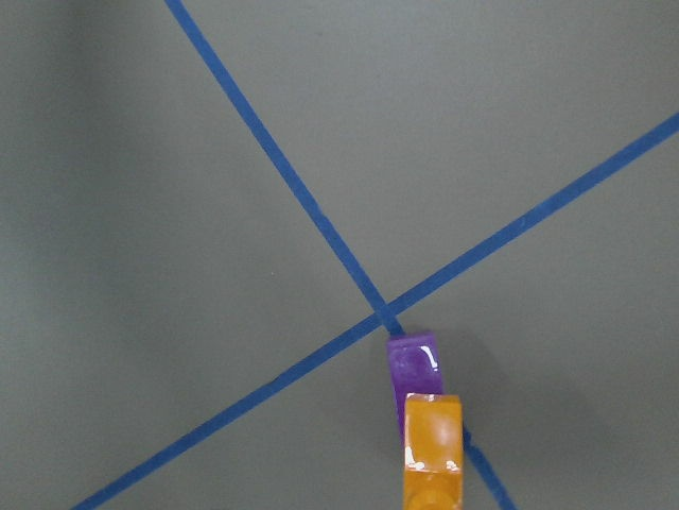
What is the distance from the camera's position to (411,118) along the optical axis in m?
0.36

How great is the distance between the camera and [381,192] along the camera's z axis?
0.37 metres

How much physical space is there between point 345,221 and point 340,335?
8.6cm

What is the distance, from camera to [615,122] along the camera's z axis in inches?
13.44

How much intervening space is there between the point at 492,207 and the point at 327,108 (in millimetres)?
144

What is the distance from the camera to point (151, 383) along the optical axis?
1.291 feet

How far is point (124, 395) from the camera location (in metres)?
0.40

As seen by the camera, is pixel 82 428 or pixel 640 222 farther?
pixel 82 428

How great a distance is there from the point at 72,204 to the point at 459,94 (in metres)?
0.32

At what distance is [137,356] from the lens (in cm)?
39.6

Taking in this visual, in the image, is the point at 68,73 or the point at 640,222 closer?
the point at 640,222

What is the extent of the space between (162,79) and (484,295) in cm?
30.5

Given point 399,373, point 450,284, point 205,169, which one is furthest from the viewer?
point 205,169

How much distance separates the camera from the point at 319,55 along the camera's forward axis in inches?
14.86

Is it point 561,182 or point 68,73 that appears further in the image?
point 68,73

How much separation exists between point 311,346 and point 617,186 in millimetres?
247

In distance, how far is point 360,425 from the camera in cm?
36.5

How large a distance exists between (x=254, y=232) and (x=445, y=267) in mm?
148

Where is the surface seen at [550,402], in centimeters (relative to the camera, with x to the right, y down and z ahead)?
(14.7, 10.4, 34.4)

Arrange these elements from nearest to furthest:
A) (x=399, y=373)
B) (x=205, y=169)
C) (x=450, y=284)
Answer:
(x=399, y=373)
(x=450, y=284)
(x=205, y=169)

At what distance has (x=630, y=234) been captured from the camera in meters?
0.34

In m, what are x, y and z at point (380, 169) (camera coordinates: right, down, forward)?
(0.030, -0.063, 0.368)

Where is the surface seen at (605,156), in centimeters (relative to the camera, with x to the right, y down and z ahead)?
(18.4, -6.7, 34.2)
